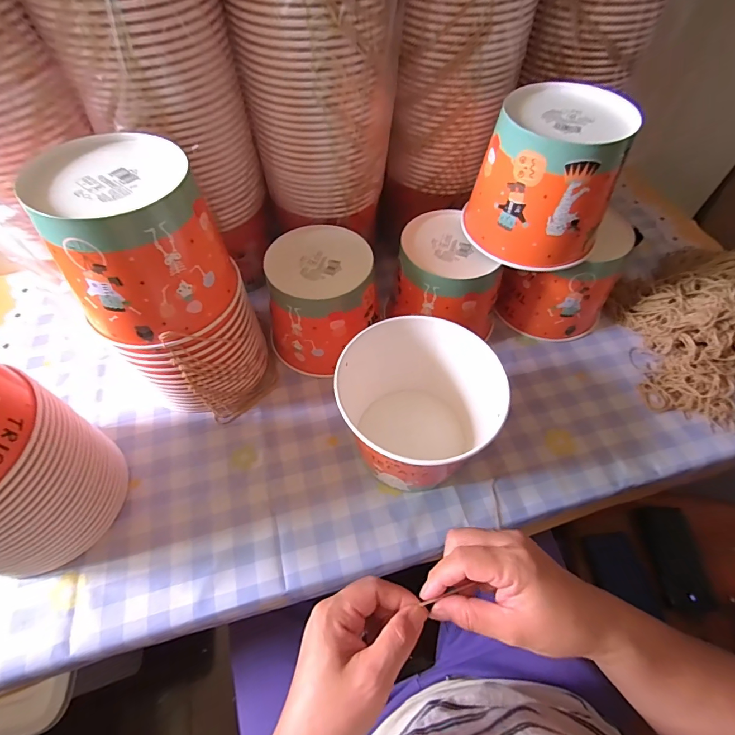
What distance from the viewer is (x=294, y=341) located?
0.51 m

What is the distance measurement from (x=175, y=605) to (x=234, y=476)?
13.5 cm

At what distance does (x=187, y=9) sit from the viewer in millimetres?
342

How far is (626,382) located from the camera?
1.779 feet

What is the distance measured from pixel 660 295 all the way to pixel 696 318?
2.19 inches

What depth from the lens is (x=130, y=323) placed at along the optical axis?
37.5 cm

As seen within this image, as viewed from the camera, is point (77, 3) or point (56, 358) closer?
point (77, 3)

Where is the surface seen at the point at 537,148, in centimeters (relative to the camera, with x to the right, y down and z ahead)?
(16.1, -20.9, 37.8)

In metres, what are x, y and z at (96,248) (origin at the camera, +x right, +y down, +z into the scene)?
(-0.215, -0.095, 0.315)

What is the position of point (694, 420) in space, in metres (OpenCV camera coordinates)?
(0.422, 0.069, 0.512)

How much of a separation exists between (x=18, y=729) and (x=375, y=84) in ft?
3.40

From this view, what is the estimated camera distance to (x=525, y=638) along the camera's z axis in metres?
0.26

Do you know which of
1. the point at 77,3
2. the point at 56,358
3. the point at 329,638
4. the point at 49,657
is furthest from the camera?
the point at 56,358

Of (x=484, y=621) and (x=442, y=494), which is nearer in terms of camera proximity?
(x=484, y=621)

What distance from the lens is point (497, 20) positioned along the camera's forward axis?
0.40 meters

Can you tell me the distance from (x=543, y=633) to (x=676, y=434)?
0.38m

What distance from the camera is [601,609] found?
277 millimetres

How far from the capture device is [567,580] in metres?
0.28

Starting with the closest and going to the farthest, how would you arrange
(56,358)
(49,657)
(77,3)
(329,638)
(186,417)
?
(329,638)
(77,3)
(49,657)
(186,417)
(56,358)

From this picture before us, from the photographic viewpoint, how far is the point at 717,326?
50.8 centimetres

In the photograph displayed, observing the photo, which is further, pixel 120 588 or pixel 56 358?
pixel 56 358

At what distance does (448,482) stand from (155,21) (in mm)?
518

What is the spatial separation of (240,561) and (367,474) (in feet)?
0.53
